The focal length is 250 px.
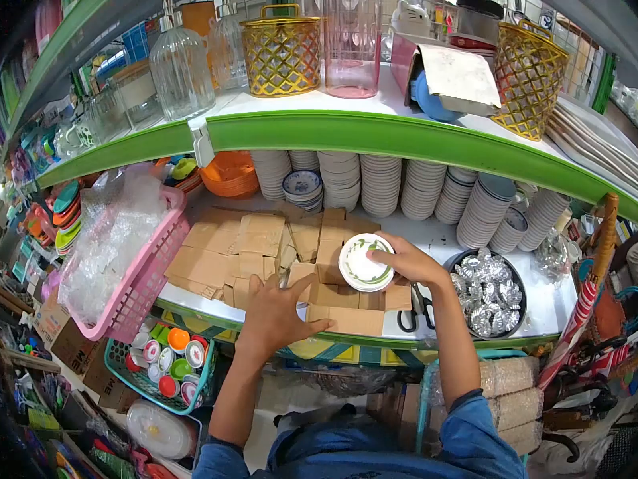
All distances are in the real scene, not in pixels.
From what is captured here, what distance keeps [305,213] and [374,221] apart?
165 mm

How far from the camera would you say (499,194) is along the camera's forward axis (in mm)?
385

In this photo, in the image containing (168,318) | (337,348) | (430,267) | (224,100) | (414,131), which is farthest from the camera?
(168,318)

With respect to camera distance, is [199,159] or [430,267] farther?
[430,267]

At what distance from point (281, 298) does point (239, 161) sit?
0.504m

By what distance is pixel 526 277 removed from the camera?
1.513 ft

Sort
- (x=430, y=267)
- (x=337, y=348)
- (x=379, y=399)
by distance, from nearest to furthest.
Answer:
1. (x=430, y=267)
2. (x=337, y=348)
3. (x=379, y=399)

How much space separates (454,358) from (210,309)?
1.571 feet

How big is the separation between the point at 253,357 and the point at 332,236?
29.2 cm

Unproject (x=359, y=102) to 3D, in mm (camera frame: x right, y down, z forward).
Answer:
(43, -149, 234)

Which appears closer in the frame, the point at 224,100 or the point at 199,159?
the point at 199,159

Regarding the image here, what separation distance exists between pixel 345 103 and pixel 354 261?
24.3 centimetres

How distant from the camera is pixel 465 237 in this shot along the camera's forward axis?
1.649 ft

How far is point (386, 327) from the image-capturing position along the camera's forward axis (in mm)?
443

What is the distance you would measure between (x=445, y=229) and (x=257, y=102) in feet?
1.691

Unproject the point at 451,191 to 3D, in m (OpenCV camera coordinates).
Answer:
(0.297, -0.108, 0.484)

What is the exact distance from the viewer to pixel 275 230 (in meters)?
0.477

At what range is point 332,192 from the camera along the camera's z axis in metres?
0.549

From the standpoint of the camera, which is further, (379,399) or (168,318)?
(379,399)

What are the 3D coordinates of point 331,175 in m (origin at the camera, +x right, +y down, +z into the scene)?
(0.027, -0.138, 0.515)

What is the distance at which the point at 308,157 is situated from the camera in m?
0.609

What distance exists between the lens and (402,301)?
37.6 cm

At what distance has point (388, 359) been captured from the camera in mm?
517
